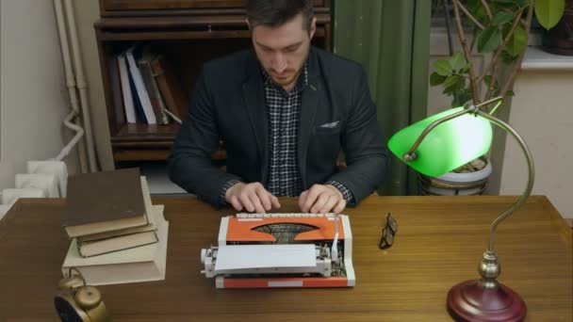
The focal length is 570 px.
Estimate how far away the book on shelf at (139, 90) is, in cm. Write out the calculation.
Opposite edges: (127, 49), (152, 124)
Actual size ~ 31.3 cm
Apparent size = sqrt((152 - 127)**2 + (124 - 49)**2) = 79 px
Depth = focal length * actual size / apparent size = 570 * 31.3 / 79 = 225.8 cm
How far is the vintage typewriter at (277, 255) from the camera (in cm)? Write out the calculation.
Opposite edges: (200, 252), (353, 250)
Actual size ~ 29.2 cm
Apparent size = sqrt((353 - 200)**2 + (252 - 250)**2) = 153 px
Depth = focal length * actual size / apparent size = 570 * 29.2 / 153 = 108.8 cm
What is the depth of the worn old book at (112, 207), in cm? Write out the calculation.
Opposite edges: (64, 212), (145, 199)
Actual size ~ 16.4 cm
Apparent size = sqrt((145 - 64)**2 + (212 - 199)**2) = 82 px
Depth = focal length * actual size / apparent size = 570 * 16.4 / 82 = 114.0 cm
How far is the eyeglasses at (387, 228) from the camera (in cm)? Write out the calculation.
Opposite edges: (391, 213), (380, 249)
Actual size ~ 8.3 cm
Apparent size = sqrt((391 - 380)**2 + (249 - 213)**2) = 38 px
Depth = focal length * actual size / apparent size = 570 * 8.3 / 38 = 124.5 cm
